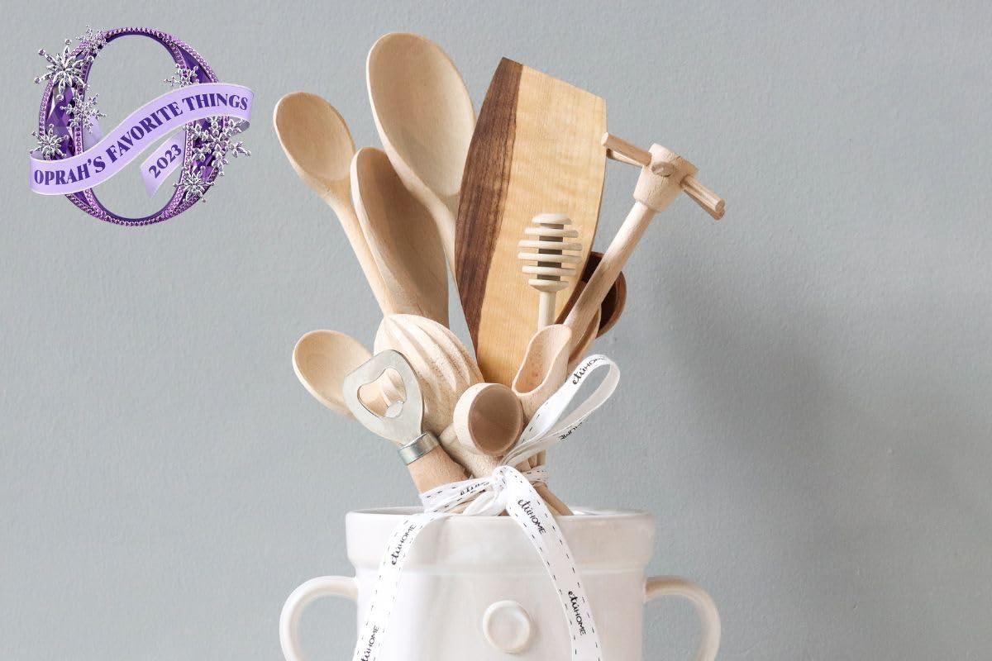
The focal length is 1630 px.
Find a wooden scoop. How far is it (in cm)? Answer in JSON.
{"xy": [486, 420], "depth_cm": 85.9}
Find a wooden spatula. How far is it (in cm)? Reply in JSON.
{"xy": [512, 192], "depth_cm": 93.9}
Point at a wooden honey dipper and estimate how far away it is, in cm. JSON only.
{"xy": [550, 259], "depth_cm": 88.2}
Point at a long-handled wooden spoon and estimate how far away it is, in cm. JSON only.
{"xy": [422, 122], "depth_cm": 97.0}
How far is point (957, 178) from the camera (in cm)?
104.1
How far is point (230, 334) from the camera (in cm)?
106.2
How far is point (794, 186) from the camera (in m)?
1.049
